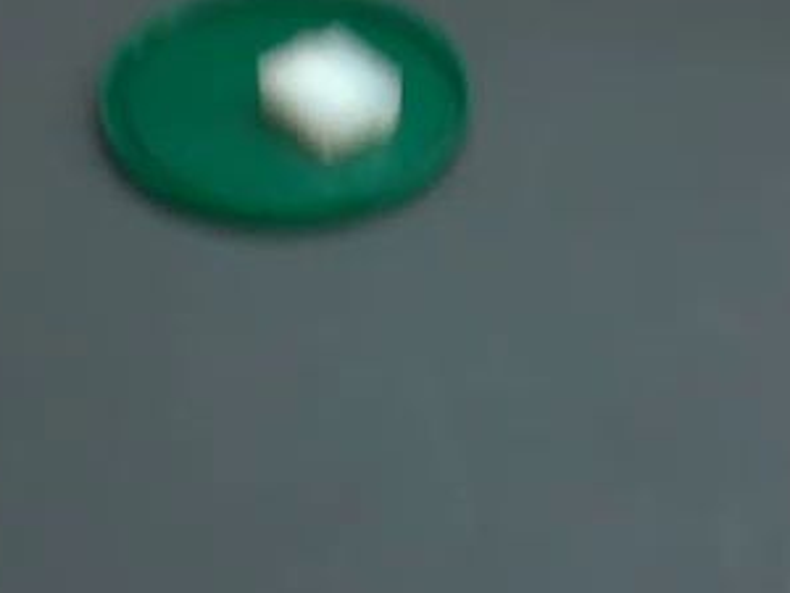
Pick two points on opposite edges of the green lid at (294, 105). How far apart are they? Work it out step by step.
Actual span: about 8.6 cm
Edges: (98, 105), (470, 105)
Apparent span = 470 - 98 = 372 px
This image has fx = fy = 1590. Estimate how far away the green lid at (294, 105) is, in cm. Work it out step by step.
Distance = focal length * actual span / apparent span = 1590 * 8.6 / 372 = 36.8 cm
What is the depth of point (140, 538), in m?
0.295
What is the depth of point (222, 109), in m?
0.378
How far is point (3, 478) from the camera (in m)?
0.303
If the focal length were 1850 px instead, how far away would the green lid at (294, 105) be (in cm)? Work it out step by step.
Distance = focal length * actual span / apparent span = 1850 * 8.6 / 372 = 42.8 cm
